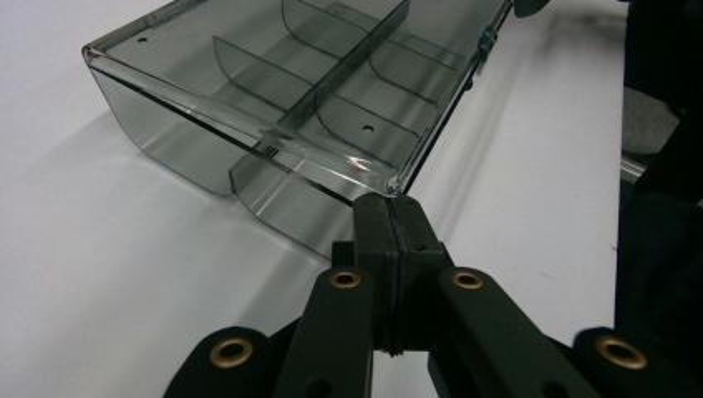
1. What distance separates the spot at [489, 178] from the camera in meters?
about 0.191 meters
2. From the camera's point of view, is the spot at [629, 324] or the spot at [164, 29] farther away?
the spot at [629, 324]
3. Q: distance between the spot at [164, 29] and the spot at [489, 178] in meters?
about 0.169 meters
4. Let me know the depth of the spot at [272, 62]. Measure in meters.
about 0.213 meters
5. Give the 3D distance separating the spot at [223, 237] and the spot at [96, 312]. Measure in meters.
about 0.050 meters
